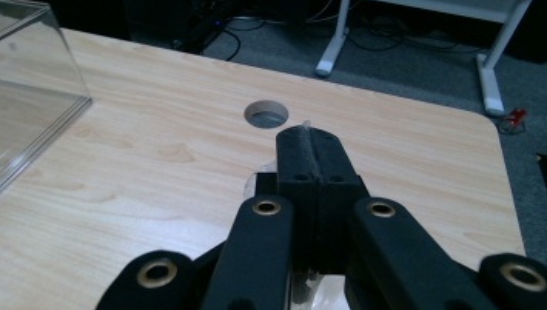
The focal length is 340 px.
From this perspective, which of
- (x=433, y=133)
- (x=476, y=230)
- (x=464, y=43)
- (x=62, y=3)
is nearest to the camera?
(x=476, y=230)

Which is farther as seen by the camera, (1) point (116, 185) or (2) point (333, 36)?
(2) point (333, 36)

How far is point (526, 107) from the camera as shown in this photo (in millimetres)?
1458

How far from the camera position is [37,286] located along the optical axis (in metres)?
0.242

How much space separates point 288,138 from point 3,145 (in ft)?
0.971

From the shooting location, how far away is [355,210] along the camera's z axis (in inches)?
2.93

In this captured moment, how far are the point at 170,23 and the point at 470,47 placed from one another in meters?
1.582

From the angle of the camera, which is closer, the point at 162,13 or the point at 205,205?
the point at 205,205

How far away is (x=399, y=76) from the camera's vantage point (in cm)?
159.0

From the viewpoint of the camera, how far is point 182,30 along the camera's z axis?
152.8cm

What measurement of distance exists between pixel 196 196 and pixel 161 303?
251mm

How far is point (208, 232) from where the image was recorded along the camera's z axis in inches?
10.81

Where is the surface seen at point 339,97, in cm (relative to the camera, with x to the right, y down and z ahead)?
(8.0, -6.9, 40.0)

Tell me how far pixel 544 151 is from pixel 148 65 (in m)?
1.465

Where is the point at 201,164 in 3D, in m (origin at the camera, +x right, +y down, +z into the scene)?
(-0.070, 0.009, 0.324)

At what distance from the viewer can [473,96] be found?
1499 mm

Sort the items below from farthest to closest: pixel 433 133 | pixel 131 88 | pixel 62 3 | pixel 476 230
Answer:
1. pixel 62 3
2. pixel 131 88
3. pixel 433 133
4. pixel 476 230

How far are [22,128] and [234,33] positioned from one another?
5.423ft

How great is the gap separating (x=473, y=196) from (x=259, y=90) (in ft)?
0.833

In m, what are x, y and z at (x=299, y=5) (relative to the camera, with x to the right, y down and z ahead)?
(0.123, -0.702, 1.545)

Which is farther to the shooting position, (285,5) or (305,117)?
(285,5)

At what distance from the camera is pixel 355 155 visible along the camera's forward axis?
33.7 centimetres

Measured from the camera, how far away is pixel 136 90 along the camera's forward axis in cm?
40.1
